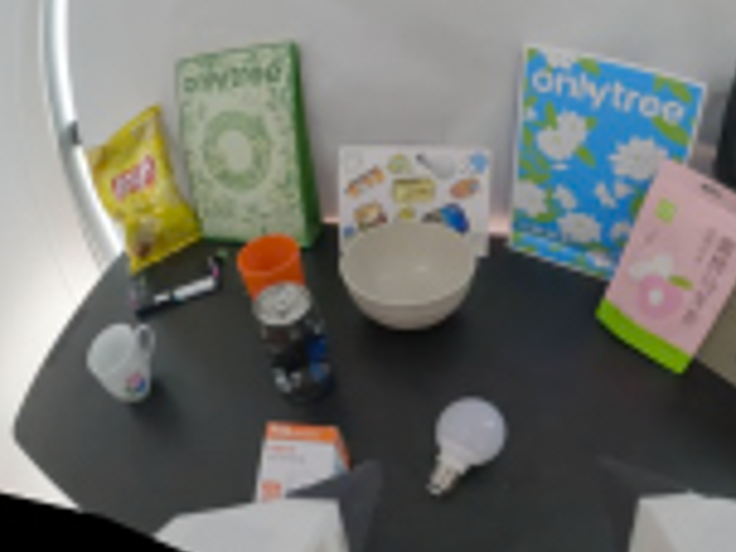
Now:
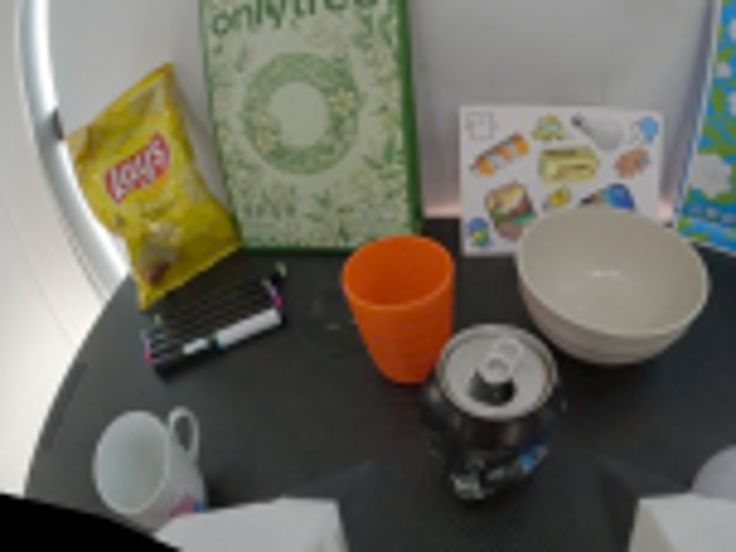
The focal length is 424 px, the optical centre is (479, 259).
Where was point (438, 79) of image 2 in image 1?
[325, 128]
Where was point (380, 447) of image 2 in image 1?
[251, 362]
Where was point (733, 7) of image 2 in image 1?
[536, 61]
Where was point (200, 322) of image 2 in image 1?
[167, 283]
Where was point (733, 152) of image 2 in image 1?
[544, 179]
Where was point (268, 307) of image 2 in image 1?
[208, 276]
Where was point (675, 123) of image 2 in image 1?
[504, 156]
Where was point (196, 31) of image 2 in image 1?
[173, 87]
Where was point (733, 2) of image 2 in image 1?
[536, 57]
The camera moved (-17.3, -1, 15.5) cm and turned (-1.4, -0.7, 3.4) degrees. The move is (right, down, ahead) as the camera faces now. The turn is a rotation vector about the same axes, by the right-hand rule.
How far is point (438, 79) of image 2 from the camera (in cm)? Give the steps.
Match in image 1: (325, 128)
Lens distortion: too large to triangulate
Depth by eye ≈ 37.0 cm
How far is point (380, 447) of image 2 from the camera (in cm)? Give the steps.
Match in image 1: (251, 362)
Lens distortion: too large to triangulate
Depth by eye ≈ 26.4 cm
